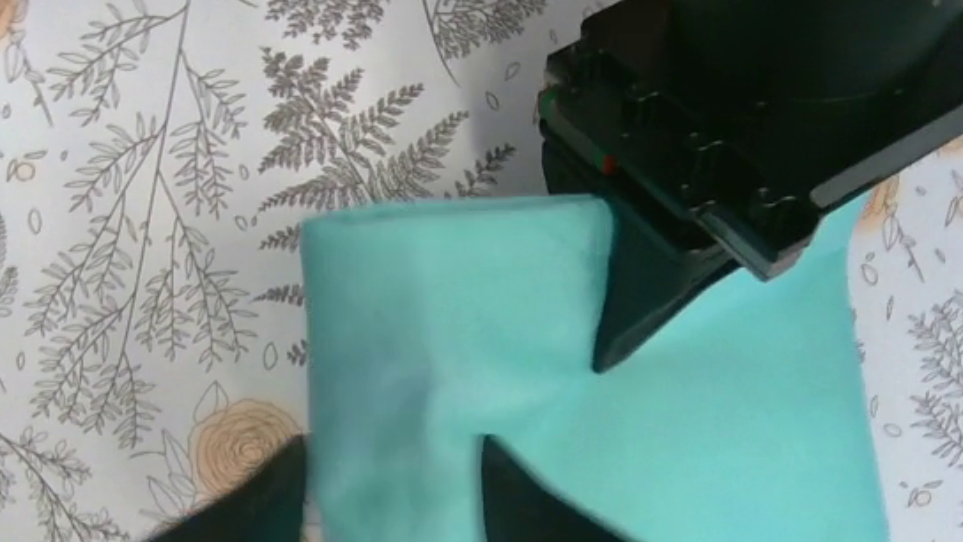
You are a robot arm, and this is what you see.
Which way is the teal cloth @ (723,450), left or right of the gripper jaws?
Right
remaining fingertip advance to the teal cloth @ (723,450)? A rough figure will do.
Approx. 5 cm
